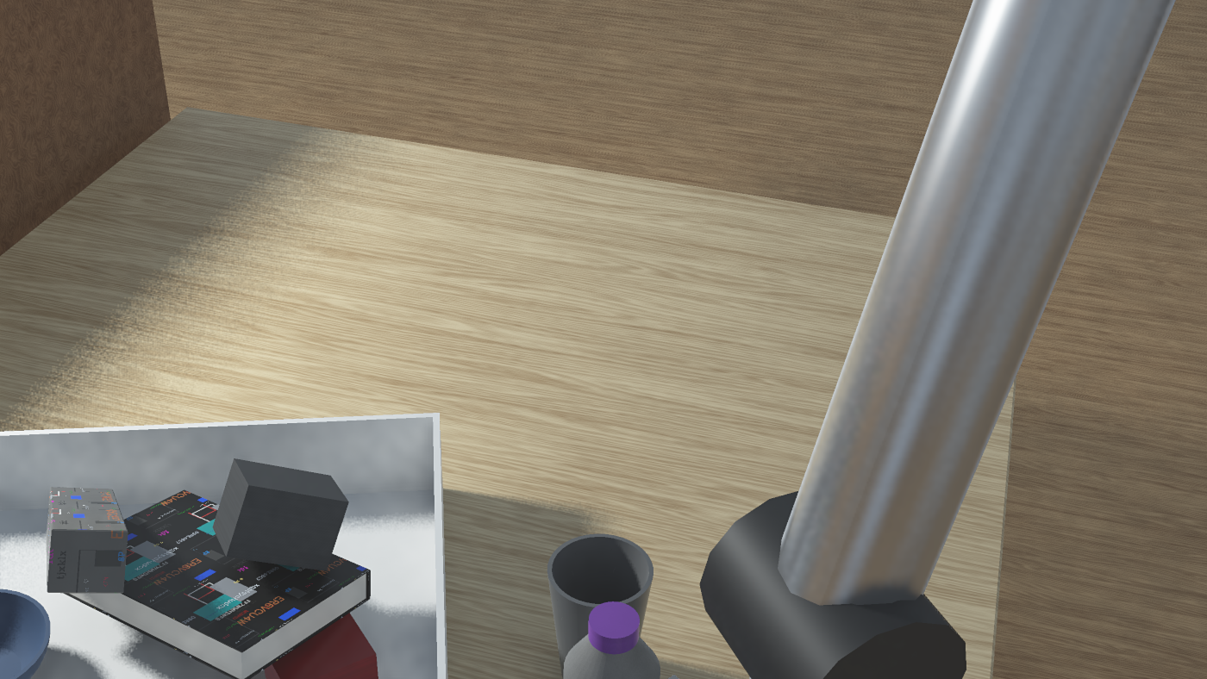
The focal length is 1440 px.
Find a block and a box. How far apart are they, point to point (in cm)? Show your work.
Block: pixel (279, 515), depth: about 95.5 cm
Box: pixel (85, 541), depth: about 86.0 cm
Offset in the image plane: about 9.5 cm
Depth offset = 95.5 - 86.0 = 9.5 cm
Distance = sqrt(offset in the image plane^2 + depth offset^2) = sqrt(9.5^2 + 9.5^2) = 13.4 cm
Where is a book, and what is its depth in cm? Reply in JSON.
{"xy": [222, 592], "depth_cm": 94.9}
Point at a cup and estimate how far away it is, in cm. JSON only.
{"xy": [595, 582], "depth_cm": 97.8}
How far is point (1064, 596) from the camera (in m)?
1.947
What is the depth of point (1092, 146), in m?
0.607
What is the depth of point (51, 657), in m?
0.982
